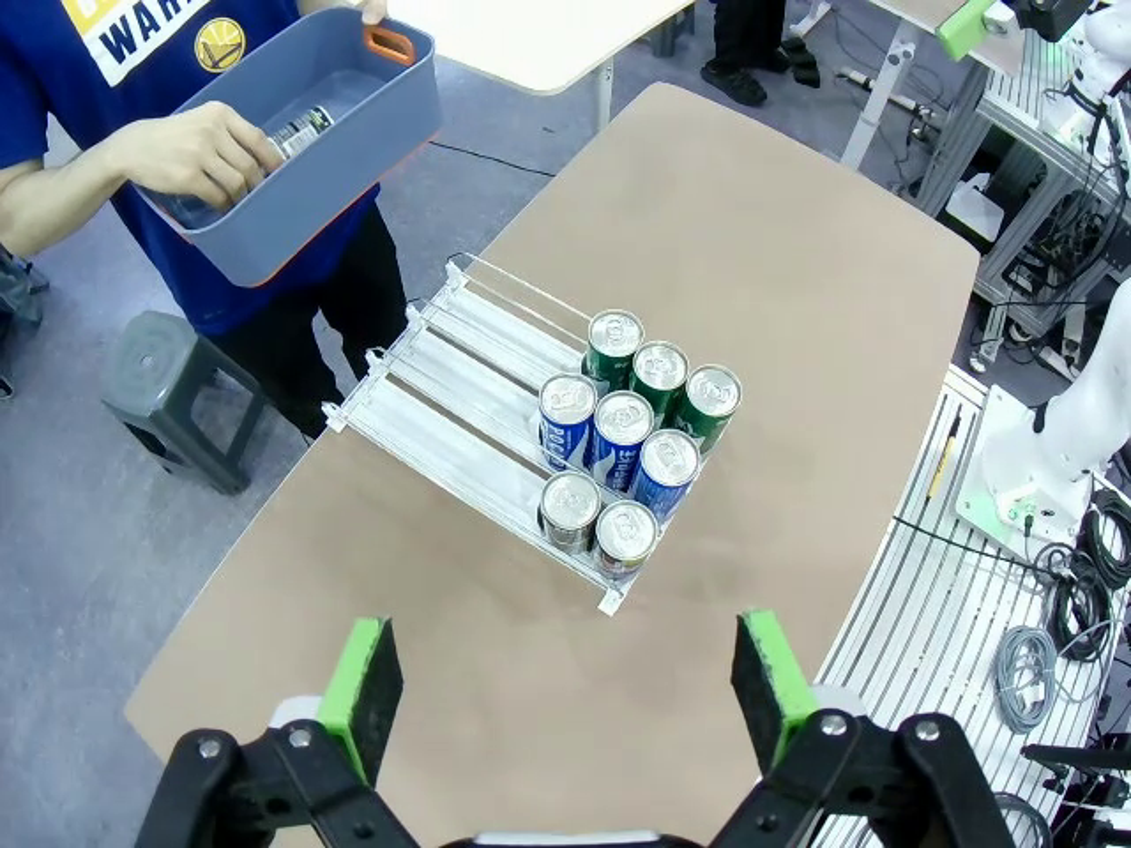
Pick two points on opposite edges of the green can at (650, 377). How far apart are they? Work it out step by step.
Actual span: about 4.8 cm
Opposite edges: (633, 368), (680, 394)
Span in pixels = sqrt((680 - 633)^2 + (394 - 368)^2) = 54 px
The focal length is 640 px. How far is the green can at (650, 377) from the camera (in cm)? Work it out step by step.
Distance = focal length * actual span / span in pixels = 640 * 4.8 / 54 = 56.9 cm
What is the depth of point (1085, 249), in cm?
153.0
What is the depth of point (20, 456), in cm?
157.6
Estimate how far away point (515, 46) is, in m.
0.985
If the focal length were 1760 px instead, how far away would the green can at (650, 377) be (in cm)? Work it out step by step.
Distance = focal length * actual span / span in pixels = 1760 * 4.8 / 54 = 156.4 cm
